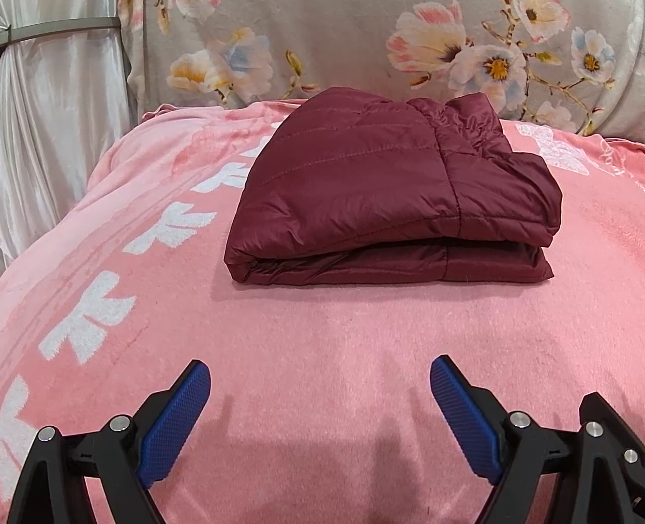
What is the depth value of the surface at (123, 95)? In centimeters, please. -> approx. 54.1 cm
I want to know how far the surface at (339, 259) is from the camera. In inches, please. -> approx. 7.9 in
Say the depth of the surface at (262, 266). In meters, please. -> approx. 0.209 m
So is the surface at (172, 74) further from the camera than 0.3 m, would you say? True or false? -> true
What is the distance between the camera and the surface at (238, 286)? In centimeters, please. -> approx. 22.1 cm
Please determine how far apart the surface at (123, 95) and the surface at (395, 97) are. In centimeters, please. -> approx. 67.5 cm
